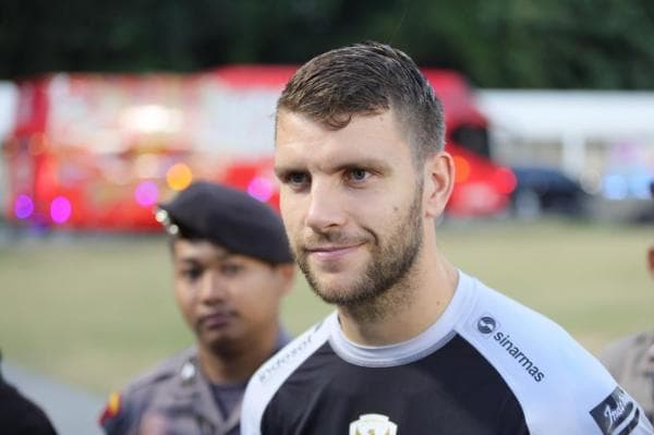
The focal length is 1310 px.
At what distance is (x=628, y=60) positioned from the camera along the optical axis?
5150cm

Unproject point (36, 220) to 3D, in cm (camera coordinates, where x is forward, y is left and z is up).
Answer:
(3009, 668, -8)

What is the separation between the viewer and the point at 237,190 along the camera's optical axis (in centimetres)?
448

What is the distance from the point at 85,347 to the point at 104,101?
19.4 meters

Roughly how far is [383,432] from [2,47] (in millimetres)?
40869

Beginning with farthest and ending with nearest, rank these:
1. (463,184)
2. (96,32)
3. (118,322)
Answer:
1. (96,32)
2. (463,184)
3. (118,322)

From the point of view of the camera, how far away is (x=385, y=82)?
2.65m

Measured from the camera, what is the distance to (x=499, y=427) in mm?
2562

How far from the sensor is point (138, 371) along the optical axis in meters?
10.6

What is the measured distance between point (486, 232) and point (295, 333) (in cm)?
1815

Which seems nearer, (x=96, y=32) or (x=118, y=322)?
(x=118, y=322)

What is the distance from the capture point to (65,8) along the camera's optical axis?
1618 inches

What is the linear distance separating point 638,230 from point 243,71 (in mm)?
10411

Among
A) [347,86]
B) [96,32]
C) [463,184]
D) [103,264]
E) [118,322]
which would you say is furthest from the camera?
[96,32]

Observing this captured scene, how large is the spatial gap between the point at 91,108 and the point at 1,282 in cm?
1297

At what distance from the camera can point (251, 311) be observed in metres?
4.30

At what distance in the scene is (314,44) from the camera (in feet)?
151

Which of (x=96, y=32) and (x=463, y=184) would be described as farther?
(x=96, y=32)

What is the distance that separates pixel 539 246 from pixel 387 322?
2279cm

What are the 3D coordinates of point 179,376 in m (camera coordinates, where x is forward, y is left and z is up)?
(4.30, 0.49, -0.52)

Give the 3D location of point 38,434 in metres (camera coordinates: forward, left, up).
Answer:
(3.28, 0.72, -0.54)

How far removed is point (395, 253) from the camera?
2.65 m

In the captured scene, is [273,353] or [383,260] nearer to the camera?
[383,260]
